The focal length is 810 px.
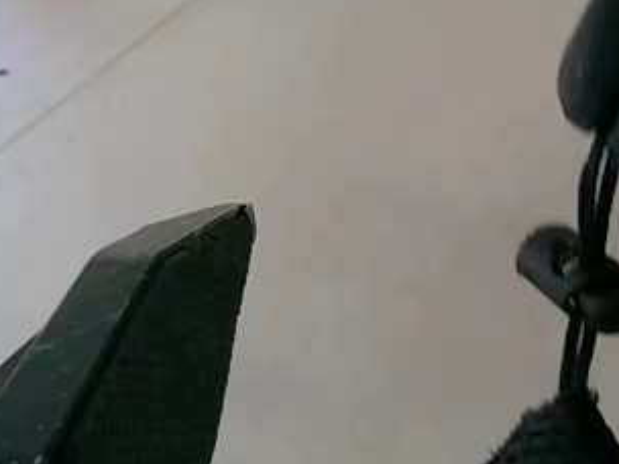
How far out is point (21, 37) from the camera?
39.9 cm

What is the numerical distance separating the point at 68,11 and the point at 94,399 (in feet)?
1.278

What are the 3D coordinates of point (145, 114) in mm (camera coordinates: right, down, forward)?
(-65, -48, 335)

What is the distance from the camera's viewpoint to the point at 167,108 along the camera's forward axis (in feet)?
1.107

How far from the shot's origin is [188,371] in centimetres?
8.4

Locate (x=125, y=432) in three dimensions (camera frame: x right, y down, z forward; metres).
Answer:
(-0.015, 0.016, 0.071)

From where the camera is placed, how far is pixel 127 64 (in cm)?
37.1

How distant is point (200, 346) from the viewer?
0.087 metres

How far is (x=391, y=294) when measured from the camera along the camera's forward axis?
241mm

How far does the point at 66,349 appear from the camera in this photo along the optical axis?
7.0cm

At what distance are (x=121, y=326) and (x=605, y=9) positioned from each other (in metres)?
0.083

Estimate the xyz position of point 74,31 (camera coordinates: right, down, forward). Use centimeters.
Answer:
(-11.1, -9.6, 40.1)

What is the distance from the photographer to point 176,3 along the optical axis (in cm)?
42.2

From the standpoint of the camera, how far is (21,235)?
0.915ft

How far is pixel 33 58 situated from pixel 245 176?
5.65 inches
